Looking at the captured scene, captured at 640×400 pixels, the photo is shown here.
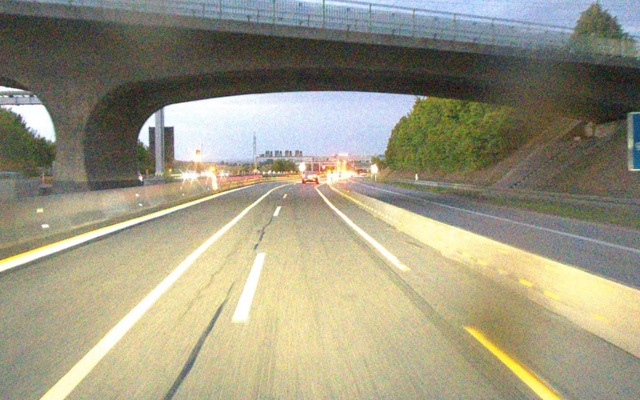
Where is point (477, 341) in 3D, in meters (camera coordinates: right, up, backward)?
(1.42, -1.22, -6.88)

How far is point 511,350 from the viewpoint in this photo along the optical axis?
6516mm

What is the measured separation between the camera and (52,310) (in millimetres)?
7948

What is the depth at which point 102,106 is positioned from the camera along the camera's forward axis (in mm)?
31418

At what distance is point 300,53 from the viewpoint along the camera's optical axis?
3504 cm

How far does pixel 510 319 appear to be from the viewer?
7.84m

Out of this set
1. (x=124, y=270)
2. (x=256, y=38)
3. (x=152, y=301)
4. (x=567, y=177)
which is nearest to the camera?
(x=152, y=301)

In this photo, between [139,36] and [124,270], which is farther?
[139,36]

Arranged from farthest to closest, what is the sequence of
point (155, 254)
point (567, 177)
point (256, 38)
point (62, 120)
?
1. point (567, 177)
2. point (256, 38)
3. point (62, 120)
4. point (155, 254)

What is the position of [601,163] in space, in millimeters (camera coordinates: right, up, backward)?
(14921, 1834, -40136)

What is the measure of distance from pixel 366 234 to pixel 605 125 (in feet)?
131

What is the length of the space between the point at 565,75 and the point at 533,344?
38.1 metres

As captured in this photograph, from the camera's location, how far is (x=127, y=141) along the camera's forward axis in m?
37.7

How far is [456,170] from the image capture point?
75.9m

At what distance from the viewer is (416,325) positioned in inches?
293

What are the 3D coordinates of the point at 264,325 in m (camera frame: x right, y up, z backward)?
(-0.55, -1.17, -7.38)

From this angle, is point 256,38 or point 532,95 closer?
point 256,38

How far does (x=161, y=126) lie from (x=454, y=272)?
4505 cm

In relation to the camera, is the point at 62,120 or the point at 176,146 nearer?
the point at 62,120

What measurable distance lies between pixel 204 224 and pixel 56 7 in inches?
498

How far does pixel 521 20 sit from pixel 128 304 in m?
34.7

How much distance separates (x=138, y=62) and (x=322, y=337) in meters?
26.5

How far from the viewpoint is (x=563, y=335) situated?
7299 mm
